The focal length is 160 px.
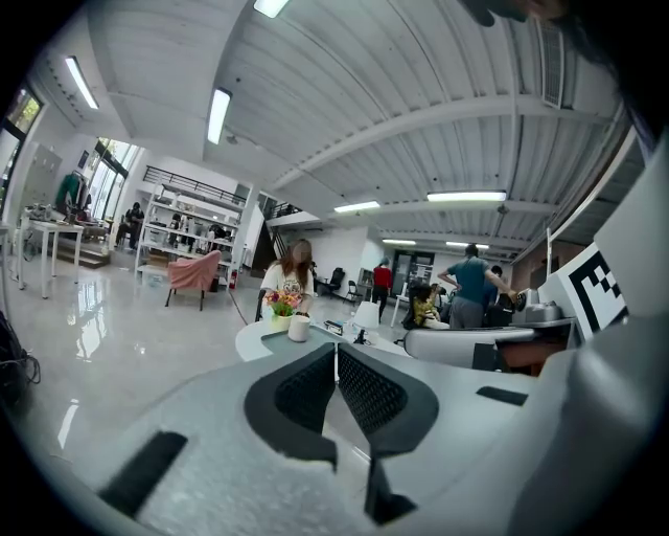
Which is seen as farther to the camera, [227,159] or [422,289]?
[227,159]

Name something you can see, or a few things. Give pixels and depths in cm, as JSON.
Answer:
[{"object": "cup", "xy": [298, 328], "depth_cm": 59.2}]

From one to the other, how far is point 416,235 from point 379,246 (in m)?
1.34

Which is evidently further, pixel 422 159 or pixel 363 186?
pixel 363 186

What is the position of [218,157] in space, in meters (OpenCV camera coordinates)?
(-2.571, -2.409, 2.596)

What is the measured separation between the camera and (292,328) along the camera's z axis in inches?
23.62

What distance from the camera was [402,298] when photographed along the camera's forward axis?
10.789 ft

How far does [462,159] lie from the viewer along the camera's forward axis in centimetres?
157.5

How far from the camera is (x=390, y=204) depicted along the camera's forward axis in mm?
3502

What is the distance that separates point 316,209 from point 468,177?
157.65 inches

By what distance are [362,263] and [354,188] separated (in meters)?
2.47

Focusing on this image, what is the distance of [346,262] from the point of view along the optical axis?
17.695 feet

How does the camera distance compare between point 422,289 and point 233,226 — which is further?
point 233,226

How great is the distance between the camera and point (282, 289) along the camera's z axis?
50.72 inches

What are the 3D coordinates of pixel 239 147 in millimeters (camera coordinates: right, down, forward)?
(-1801, -2255, 2282)

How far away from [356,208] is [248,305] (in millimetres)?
2946

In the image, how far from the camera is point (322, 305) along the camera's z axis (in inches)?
163.54

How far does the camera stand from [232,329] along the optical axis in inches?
64.87
